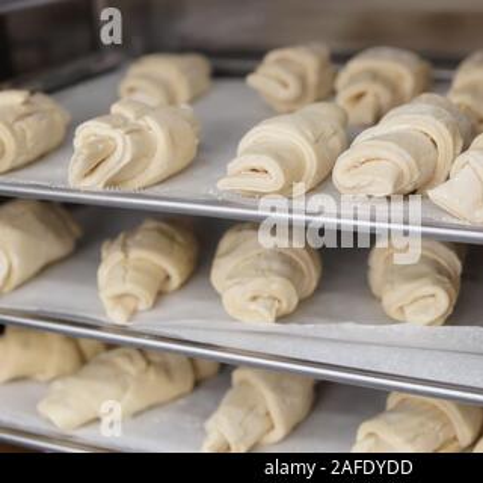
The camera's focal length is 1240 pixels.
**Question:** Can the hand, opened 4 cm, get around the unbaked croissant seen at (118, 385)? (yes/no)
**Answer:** no

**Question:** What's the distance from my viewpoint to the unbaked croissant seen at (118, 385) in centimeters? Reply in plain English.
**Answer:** 93.5 cm or so.

